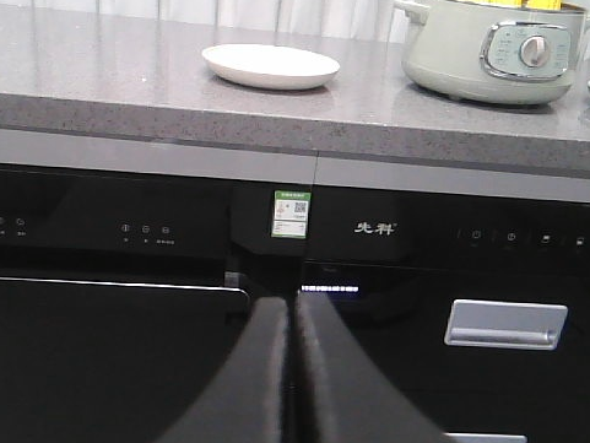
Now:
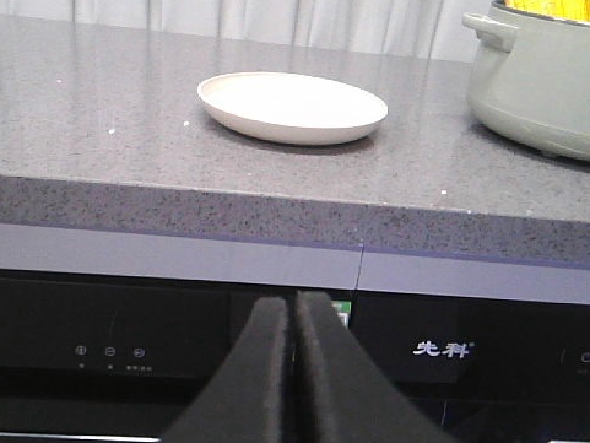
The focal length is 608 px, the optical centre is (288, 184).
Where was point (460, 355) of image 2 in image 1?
[387, 232]
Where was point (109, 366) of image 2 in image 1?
[145, 240]
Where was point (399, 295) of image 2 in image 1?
[343, 187]
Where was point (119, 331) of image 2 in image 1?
[152, 214]
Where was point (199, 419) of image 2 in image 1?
on the gripper
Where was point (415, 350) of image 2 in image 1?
[356, 229]
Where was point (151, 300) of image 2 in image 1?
[174, 190]
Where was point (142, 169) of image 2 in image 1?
[168, 100]
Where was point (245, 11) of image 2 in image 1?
[237, 4]
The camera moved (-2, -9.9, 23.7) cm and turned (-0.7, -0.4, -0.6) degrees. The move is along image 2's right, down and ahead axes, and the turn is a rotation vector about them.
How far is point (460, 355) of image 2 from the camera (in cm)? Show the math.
In image 1: (387, 232)
Lens distortion: small
With the camera's turn undone = (387, 232) rotated by (0.7, 0.4, 0.6) degrees = (391, 226)
Parallax in y = 226 - 355 = -129 px
Pixels from centre = 226 - 184 = 42 px
Depth = (focal length * move down - pixels from centre * move ahead) / parallax = (608 * (-9.9) - 42 * 23.7) / (-129) = (-6019.2 - 995.4) / (-129) = -7014.6 / (-129) = 54.4 cm
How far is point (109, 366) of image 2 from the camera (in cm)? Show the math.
In image 1: (145, 240)
Lens distortion: small
With the camera's turn undone = (145, 240) rotated by (0.7, 0.4, 0.6) degrees = (149, 231)
Parallax in y = 231 - 366 = -135 px
Pixels from centre = 231 - 184 = 47 px
Depth = (focal length * move down - pixels from centre * move ahead) / parallax = (608 * (-9.9) - 47 * 23.7) / (-135) = (-6019.2 - 1113.9) / (-135) = -7133.1 / (-135) = 52.8 cm
